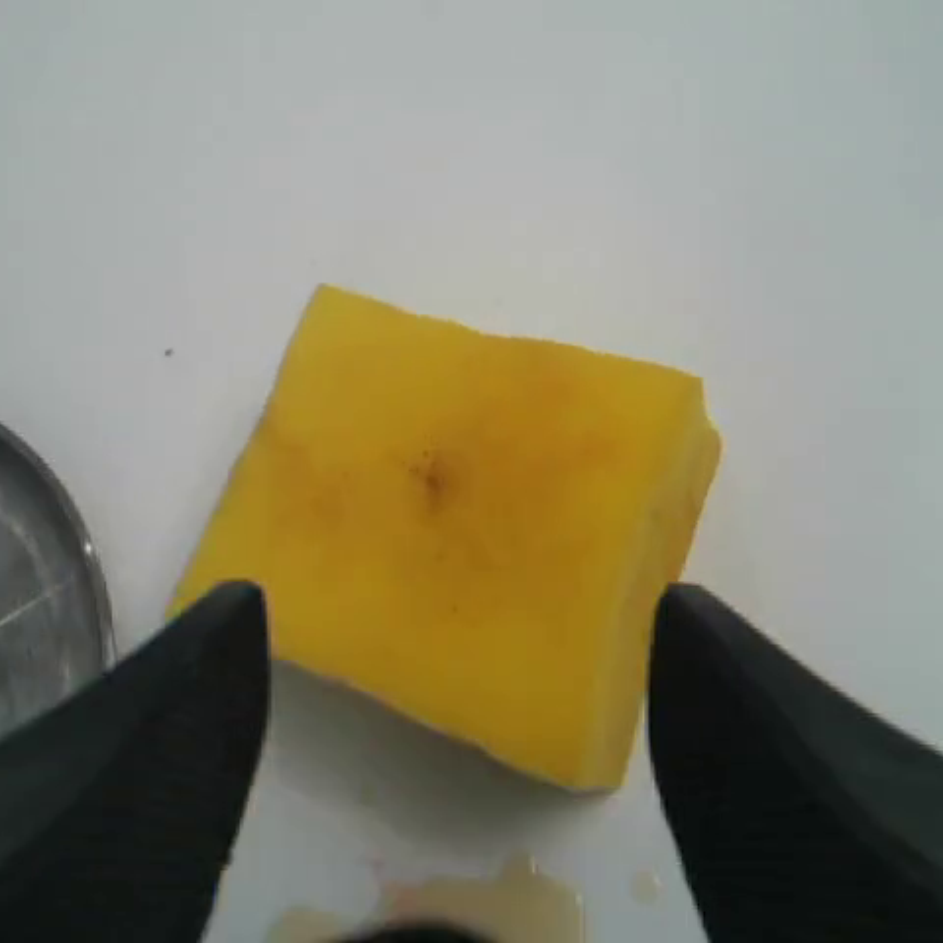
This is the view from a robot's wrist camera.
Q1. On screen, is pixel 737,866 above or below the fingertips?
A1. Pixel 737,866 appears below the fingertips in the picture.

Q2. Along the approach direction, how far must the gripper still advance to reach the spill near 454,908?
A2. I'd say 11 cm.

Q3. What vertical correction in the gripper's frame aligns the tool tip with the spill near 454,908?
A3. Go 15 cm down.

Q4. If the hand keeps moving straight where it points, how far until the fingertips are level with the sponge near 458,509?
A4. Estimated 12 cm.

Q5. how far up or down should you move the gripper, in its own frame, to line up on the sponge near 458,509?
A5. You'd move 3 cm down.

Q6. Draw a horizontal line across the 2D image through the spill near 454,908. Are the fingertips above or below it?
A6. In the 2D image, the fingertips are above the spill near 454,908.

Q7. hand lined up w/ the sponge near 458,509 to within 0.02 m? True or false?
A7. False

